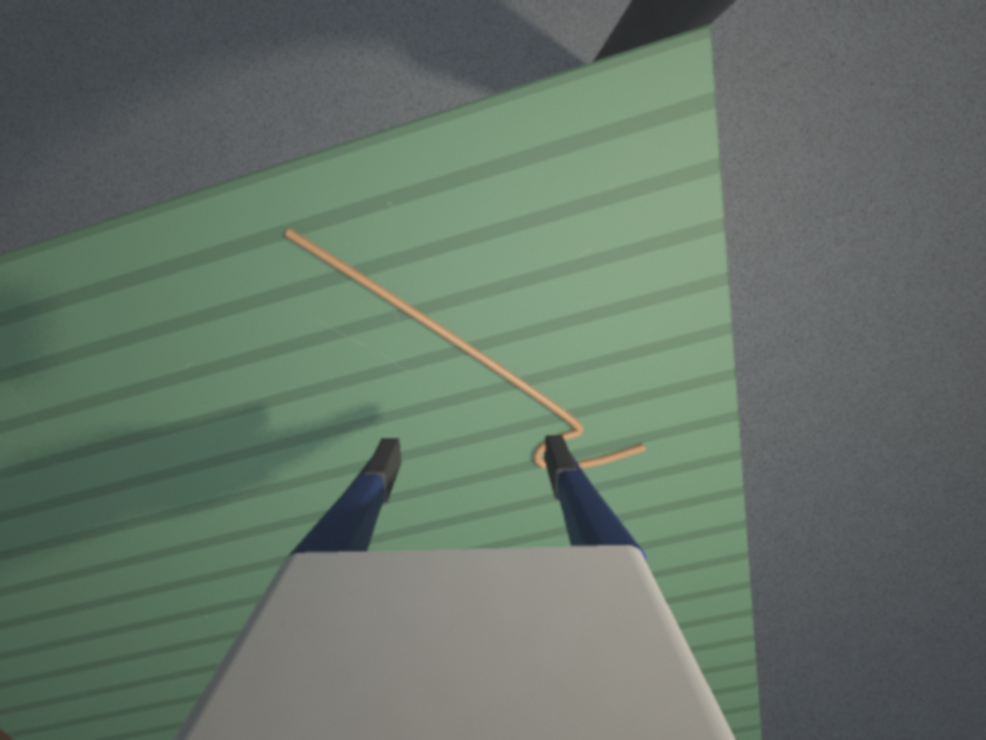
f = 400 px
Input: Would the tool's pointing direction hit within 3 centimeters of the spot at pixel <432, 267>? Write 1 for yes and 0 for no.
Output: 0
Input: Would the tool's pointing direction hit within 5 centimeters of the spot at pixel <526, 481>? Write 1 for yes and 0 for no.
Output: 0
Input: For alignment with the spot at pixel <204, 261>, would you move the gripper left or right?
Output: left
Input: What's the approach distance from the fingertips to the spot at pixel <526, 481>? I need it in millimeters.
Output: 139 millimeters.
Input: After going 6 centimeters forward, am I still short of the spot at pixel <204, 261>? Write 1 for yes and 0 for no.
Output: 1
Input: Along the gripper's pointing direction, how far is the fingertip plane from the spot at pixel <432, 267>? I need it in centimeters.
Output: About 13.4 centimeters.
